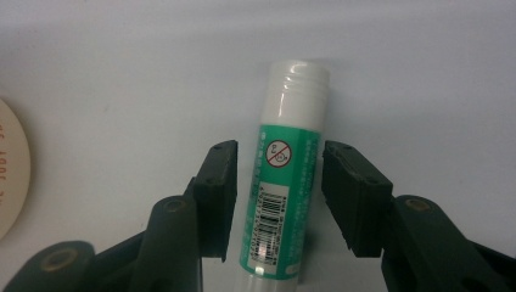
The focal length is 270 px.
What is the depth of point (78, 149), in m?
0.141
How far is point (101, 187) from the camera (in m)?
0.138
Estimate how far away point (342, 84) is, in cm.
11.8
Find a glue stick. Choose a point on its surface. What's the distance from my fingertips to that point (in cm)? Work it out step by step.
Where the fingertips would meet: pixel (278, 161), depth ≈ 11.2 cm
Glue stick: pixel (292, 114), depth ≈ 9.9 cm
Forward = object depth - fingertip depth = 9.9 - 11.2 = -1.3 cm
Right of the fingertips ≈ 0.4 cm
Down from the fingertips ≈ -1.8 cm
Distance = √(forward² + right² + down²) = √((-1.3)² + 0.4² + (-1.8)²) = 2.3 cm
